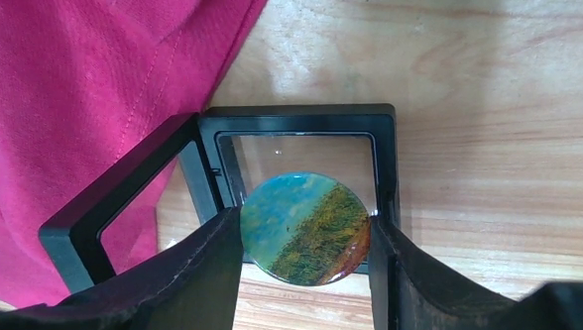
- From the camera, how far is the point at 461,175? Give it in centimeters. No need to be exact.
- 14 centimeters
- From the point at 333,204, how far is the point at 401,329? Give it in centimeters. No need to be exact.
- 5 centimeters
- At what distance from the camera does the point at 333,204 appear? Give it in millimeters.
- 130 millimeters
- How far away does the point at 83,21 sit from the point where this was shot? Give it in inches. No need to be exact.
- 6 inches
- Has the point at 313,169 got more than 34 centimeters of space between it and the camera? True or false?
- False
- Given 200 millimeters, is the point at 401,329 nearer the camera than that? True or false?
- True
